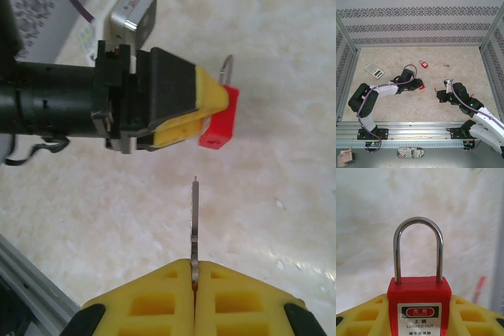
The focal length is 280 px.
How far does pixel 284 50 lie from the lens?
1.018 ft

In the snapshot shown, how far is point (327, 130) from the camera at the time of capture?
0.249 m

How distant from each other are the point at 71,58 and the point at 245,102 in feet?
1.568

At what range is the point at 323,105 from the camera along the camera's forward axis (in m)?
0.260

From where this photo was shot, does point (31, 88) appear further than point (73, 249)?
No

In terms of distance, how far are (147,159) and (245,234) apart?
0.170 meters

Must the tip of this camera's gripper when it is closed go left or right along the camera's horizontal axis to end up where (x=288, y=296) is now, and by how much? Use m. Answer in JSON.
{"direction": "right", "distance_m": 0.021}

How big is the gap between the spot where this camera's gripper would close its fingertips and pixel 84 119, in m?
0.151

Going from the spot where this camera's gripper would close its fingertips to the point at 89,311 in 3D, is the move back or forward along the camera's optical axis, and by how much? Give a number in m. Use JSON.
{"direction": "back", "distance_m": 0.030}

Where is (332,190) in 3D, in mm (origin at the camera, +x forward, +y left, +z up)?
(228, -143, -19)

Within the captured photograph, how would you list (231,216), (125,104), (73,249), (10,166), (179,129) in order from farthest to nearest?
(10,166)
(73,249)
(231,216)
(179,129)
(125,104)

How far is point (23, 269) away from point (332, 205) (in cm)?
47.3

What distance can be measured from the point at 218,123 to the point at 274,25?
0.205m

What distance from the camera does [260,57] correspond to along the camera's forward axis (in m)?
0.327

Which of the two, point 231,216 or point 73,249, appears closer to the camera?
point 231,216

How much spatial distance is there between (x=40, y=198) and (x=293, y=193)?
422mm

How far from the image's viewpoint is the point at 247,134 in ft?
0.981

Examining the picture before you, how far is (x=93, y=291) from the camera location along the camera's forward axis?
34.7cm

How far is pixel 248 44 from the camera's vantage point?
345 mm

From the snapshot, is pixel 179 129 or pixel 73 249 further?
pixel 73 249

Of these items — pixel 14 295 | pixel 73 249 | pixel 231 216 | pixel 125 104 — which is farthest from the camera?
pixel 14 295

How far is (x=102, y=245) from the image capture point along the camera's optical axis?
366mm

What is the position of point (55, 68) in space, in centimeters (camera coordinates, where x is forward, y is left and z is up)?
(20.8, 8.2, 7.3)

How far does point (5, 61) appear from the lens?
7.37 inches

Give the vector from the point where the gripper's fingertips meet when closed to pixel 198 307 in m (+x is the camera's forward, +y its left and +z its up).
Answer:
(-0.029, 0.001, 0.004)

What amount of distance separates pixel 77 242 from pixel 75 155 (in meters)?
0.157

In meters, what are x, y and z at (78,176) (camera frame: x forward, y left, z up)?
(0.454, 0.142, -0.013)
